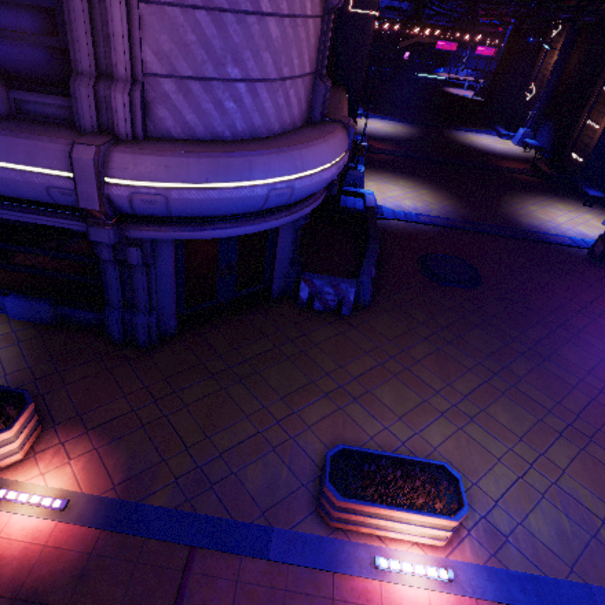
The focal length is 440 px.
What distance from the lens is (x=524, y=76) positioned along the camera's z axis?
34.4m

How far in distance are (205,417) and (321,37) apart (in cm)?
788

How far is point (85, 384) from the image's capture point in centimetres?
886

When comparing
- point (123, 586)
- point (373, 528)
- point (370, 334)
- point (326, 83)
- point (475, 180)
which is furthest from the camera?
point (475, 180)

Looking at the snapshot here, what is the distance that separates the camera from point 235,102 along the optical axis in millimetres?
7557

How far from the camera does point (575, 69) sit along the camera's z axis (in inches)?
1067

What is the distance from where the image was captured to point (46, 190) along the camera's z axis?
7091 millimetres

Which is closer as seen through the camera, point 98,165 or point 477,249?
point 98,165

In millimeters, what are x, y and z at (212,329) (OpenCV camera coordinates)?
(-2248, 645, 10769)

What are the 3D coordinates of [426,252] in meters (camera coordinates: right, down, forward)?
(4.32, -1.79, 15.64)

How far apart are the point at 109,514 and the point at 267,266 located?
6.57m

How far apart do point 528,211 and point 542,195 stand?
9.21ft

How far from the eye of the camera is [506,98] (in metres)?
37.2

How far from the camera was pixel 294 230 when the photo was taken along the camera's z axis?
36.6ft

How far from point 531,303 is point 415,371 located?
5.63 metres

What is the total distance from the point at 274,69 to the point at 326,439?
6935 mm

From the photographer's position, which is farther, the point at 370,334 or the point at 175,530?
the point at 370,334

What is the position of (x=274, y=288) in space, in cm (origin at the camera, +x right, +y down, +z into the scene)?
(-80, -41, 1190)

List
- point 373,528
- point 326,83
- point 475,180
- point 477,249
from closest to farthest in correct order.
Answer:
point 373,528 < point 326,83 < point 477,249 < point 475,180

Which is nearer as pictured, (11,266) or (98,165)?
(98,165)

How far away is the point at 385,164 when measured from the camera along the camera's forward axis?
23177mm

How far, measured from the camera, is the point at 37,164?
6.85 meters

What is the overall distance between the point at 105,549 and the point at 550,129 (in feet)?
108
